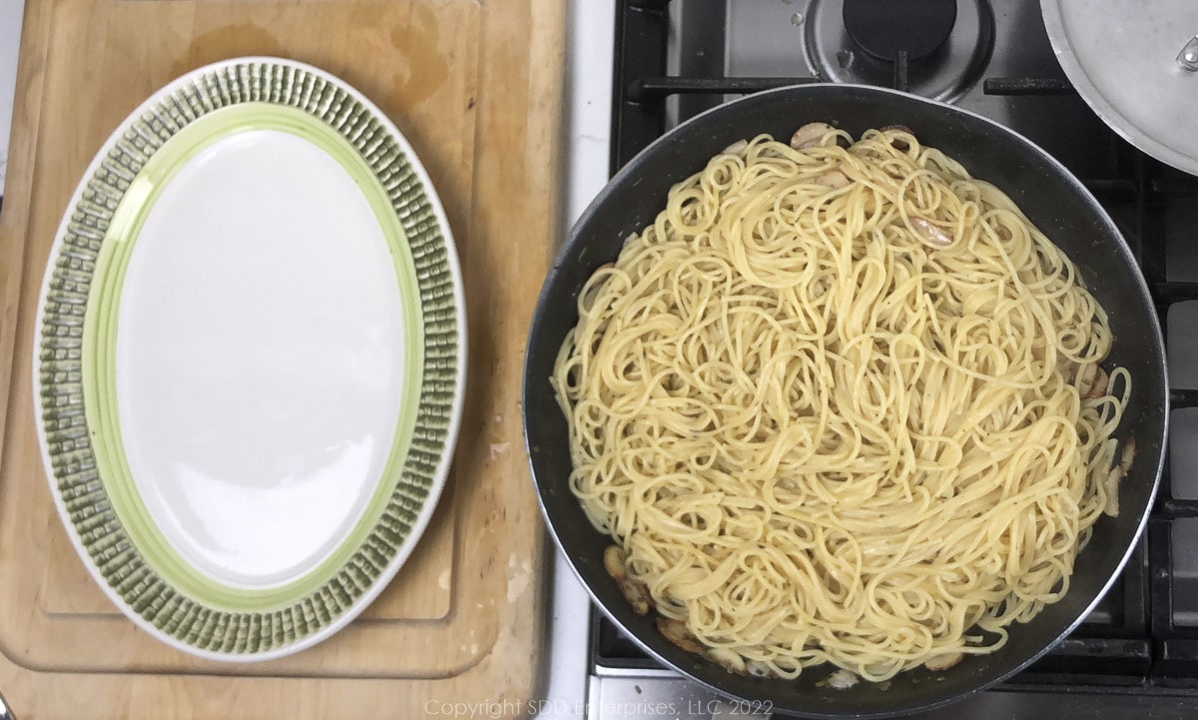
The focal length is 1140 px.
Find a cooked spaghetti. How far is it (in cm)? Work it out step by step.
Position in the image: (839, 411)
Opposite edges: (580, 316), (1116, 507)
Span in the image = √((1116 - 580)² + (507 - 316)²) = 569 px
Physical span ≈ 29.8 cm
Distance from the camera = focal length · physical span / span in the image = 1140 · 29.8 / 569 = 59.7 cm
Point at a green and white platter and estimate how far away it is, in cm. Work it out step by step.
Position in the image: (250, 360)
Opposite edges: (230, 657), (269, 58)
Span in the image = √((269 - 230)² + (657 - 58)²) = 600 px
Physical span ≈ 33.7 cm
Distance from the camera = focal length · physical span / span in the image = 1140 · 33.7 / 600 = 64.0 cm
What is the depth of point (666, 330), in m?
0.610
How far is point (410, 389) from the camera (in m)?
0.622
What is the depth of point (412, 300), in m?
0.627
